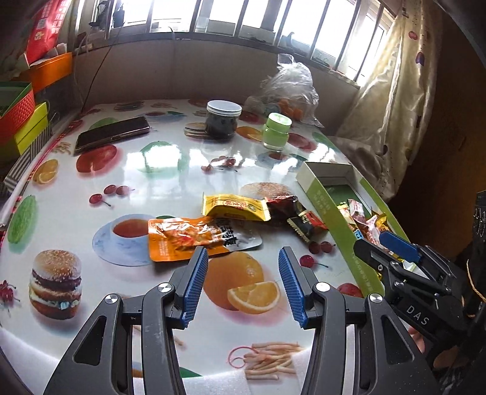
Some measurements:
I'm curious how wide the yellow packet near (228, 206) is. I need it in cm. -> about 2.8 cm
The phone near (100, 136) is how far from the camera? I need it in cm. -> about 26.9 cm
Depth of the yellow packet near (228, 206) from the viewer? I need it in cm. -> about 21.1 cm
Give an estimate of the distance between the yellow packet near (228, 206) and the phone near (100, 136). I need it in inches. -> about 11.8 in
